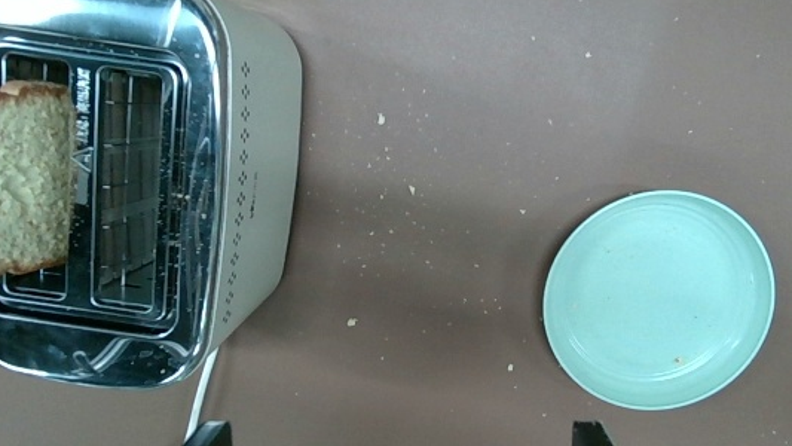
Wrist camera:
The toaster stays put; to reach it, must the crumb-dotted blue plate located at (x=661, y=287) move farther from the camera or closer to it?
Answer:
closer
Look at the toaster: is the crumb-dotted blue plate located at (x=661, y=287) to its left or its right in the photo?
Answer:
right
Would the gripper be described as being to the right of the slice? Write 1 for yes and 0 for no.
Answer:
1
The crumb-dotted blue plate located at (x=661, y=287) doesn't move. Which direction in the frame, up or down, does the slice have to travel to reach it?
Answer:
down
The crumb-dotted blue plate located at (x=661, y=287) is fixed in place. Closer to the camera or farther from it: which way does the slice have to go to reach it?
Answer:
farther
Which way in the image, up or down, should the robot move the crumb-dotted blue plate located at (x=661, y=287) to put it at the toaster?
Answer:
up
